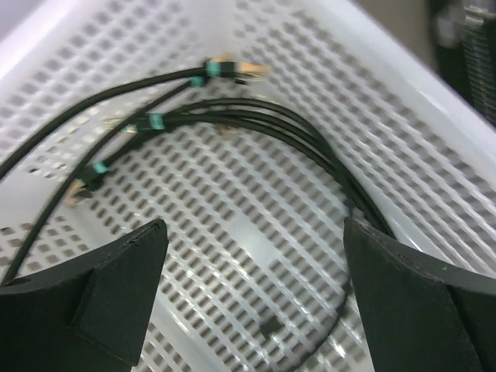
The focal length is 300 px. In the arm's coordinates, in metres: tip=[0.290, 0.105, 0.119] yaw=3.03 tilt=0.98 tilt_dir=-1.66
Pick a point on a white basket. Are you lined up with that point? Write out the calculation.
White basket: pixel (253, 213)
Where the gripper would land if lowered vertically: (259, 222)
Offset right in the picture ≈ -0.005 m
Offset up in the picture ≈ 0.008 m
Picture right, in the arm's axes = (cos(yaw), sin(yaw)) = (cos(3.03), sin(3.03)) = (-0.994, 0.111)
Picture up, in the arm's axes = (-sin(yaw), cos(yaw)) = (-0.111, -0.994)
Move = offset right × picture right + offset up × picture up = -0.005 × (-0.994, 0.111) + 0.008 × (-0.111, -0.994) = (0.004, -0.009) m
Goal = tip + move = (0.290, 0.105) + (0.004, -0.009) = (0.294, 0.096) m
Length of the move = √(0.004² + (-0.009)²) = 0.010 m
Lined up (within 0.02 m)? 0.010 < 0.02, so yes
